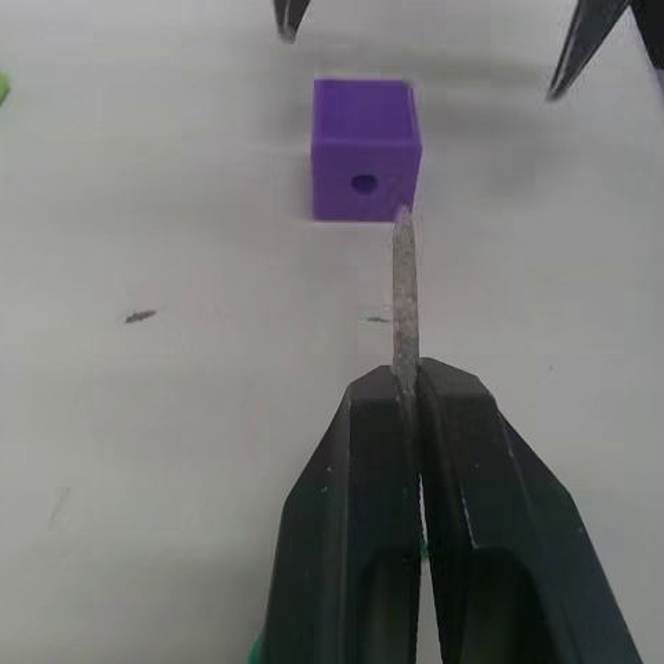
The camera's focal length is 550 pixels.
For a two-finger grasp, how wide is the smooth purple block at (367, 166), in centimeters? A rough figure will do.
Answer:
3 cm.
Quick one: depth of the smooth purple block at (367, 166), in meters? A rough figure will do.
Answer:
0.14 m.
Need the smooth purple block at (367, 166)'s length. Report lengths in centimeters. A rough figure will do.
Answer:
4 cm.
